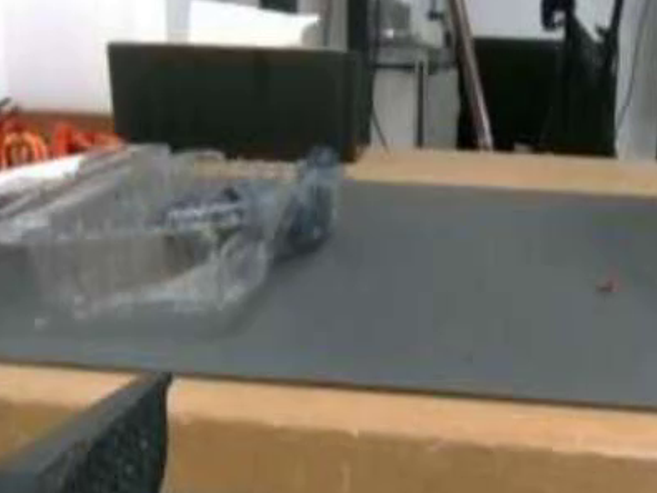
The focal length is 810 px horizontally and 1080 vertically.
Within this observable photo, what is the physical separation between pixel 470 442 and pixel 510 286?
0.154 meters

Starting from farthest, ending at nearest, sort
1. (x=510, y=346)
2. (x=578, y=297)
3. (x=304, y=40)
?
(x=304, y=40)
(x=578, y=297)
(x=510, y=346)

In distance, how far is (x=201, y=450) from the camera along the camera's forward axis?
0.257 m

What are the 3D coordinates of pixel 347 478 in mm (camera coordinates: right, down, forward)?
(6, 54, 245)

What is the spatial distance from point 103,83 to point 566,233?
0.609 meters

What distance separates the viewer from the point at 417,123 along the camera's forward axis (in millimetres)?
1947

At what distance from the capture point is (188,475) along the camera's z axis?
0.850 feet

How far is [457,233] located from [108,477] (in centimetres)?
39.9

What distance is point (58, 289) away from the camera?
0.320 meters

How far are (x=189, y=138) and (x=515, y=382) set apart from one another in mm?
562

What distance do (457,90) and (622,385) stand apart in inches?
100.80

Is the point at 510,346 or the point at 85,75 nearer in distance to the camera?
the point at 510,346

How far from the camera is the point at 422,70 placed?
1951 mm

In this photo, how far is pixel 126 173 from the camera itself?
0.434 m

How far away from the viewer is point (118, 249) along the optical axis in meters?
0.309

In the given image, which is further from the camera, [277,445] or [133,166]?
[133,166]

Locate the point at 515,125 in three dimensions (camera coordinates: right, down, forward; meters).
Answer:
(0.655, -0.312, 2.786)

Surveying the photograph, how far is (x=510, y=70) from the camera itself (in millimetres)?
2770

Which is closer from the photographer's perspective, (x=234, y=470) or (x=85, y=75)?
(x=234, y=470)

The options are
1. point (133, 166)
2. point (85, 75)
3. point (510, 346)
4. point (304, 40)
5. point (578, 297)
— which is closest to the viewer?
point (510, 346)

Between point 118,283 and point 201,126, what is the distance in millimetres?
478

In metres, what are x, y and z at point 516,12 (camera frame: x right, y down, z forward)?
(0.650, -0.595, 2.763)

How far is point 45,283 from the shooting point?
0.320m
